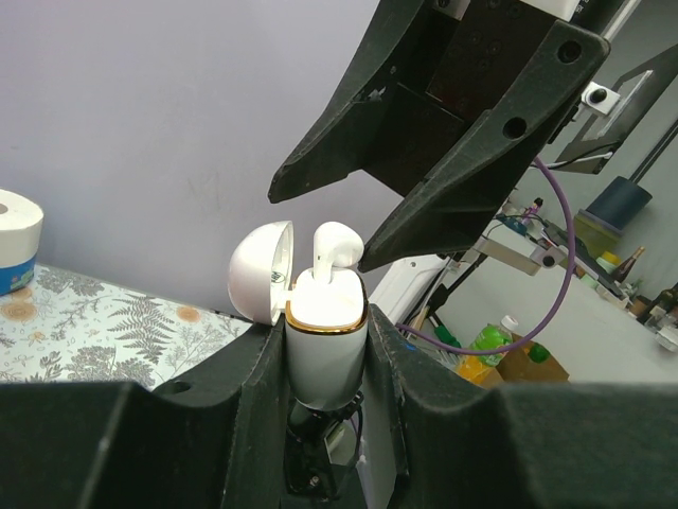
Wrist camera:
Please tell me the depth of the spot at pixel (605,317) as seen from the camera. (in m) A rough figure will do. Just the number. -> 2.05
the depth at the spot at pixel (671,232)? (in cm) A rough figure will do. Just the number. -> 204
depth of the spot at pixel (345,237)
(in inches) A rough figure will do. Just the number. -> 6
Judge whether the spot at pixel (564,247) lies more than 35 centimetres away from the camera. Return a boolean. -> True
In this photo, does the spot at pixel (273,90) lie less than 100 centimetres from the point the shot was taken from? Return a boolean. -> True
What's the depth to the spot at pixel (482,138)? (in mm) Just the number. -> 162
